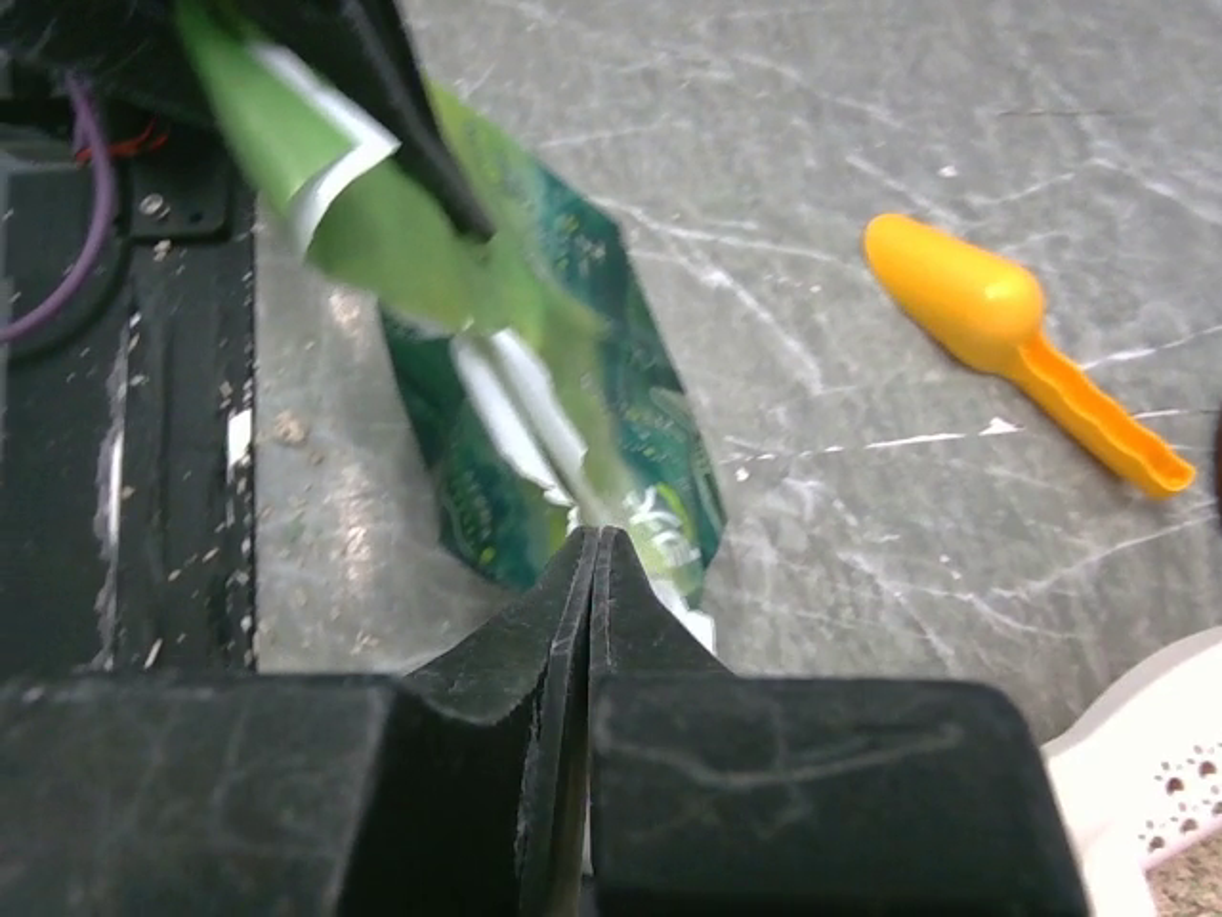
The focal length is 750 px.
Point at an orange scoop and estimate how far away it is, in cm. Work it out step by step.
Location: (961, 291)
Edges: (871, 224), (1169, 447)
Size in pixels = √((1169 - 871)² + (447 - 224)²) = 372 px
Actual size ≈ 21.2 cm
Depth = focal length · actual size / size in pixels = 750 · 21.2 / 372 = 42.7 cm
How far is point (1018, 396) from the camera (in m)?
0.448
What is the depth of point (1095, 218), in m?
0.495
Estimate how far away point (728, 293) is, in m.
0.446
